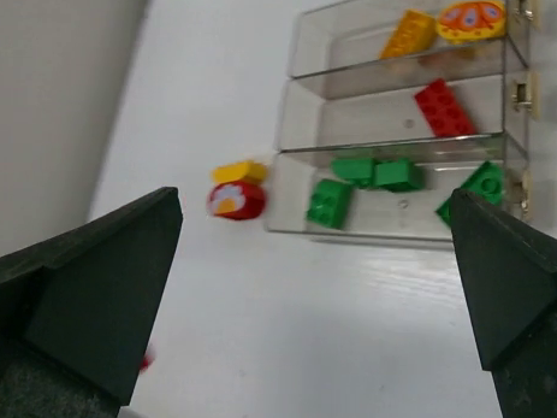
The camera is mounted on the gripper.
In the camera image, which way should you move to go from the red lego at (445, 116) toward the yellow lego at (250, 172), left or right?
Left
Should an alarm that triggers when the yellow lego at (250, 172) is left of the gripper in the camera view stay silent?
No
